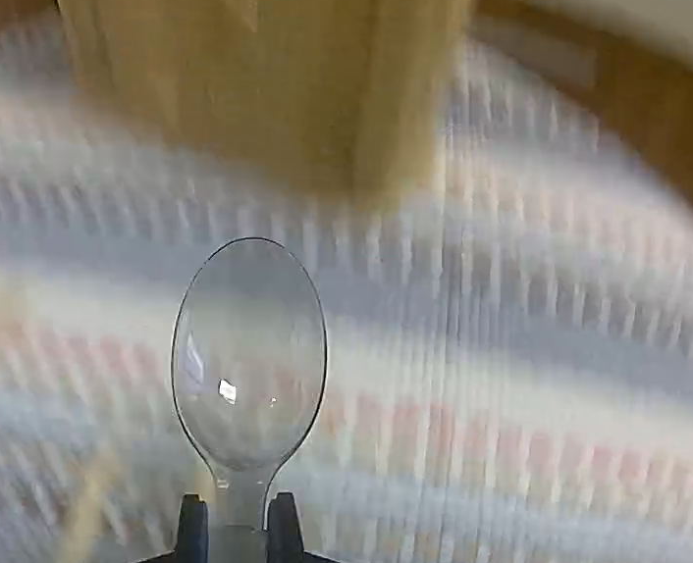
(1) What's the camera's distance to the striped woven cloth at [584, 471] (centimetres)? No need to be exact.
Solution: 21 centimetres, roughly.
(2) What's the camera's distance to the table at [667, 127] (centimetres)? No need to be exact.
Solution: 39 centimetres, roughly.
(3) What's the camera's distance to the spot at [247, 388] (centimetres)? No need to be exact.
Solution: 12 centimetres, roughly.
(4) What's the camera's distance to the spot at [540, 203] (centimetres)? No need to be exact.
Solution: 29 centimetres, roughly.
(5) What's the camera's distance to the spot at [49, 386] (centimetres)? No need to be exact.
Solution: 20 centimetres, roughly.
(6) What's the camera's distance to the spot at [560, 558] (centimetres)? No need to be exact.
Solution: 19 centimetres, roughly.
